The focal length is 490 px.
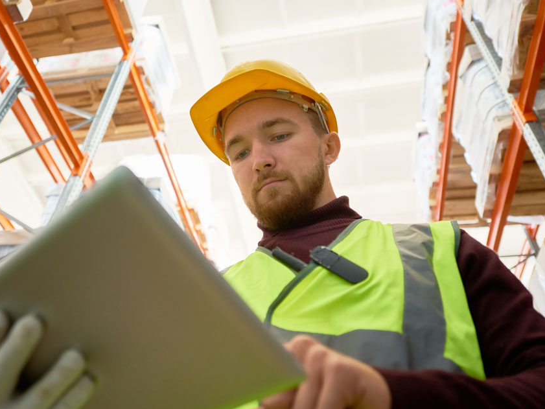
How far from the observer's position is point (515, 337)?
125 cm

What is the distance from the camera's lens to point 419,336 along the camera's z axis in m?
1.27

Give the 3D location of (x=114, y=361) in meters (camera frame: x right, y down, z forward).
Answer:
(-0.30, 0.30, 0.90)

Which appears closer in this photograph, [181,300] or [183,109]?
[181,300]

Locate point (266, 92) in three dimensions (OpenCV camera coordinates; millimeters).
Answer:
(-35, -548, 2429)

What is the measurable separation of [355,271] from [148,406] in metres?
0.71

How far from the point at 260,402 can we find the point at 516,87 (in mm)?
3864

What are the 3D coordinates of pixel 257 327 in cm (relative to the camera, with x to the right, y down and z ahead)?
(-3, 21, 82)

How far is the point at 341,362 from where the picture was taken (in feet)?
2.74

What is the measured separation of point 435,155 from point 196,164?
3.77 meters

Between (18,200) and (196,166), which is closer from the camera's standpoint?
(196,166)

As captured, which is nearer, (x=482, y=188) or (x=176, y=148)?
(x=482, y=188)

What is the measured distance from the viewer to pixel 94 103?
636 cm

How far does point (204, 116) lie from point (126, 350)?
2023 mm

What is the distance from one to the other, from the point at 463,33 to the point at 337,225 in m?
4.25

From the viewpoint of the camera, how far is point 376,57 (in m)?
10.5

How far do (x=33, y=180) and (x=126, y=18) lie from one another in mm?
8462

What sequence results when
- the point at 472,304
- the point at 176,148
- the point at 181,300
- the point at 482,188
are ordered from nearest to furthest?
1. the point at 181,300
2. the point at 472,304
3. the point at 482,188
4. the point at 176,148

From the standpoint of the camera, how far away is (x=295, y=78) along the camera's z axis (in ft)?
7.98

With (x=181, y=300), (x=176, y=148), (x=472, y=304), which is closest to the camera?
(x=181, y=300)

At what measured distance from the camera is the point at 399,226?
1776 mm

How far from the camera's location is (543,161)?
360cm

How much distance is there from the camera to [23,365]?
845 millimetres
